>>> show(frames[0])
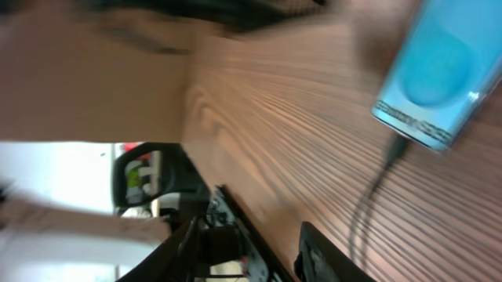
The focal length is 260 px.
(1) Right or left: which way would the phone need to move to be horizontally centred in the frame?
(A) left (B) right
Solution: A
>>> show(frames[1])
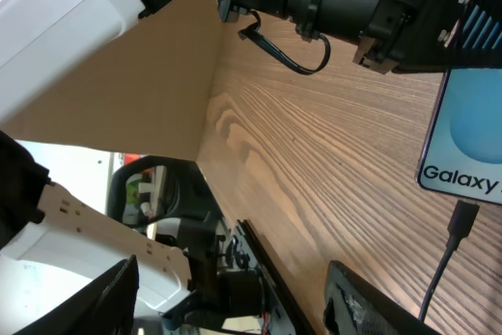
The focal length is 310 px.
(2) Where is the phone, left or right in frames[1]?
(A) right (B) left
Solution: A
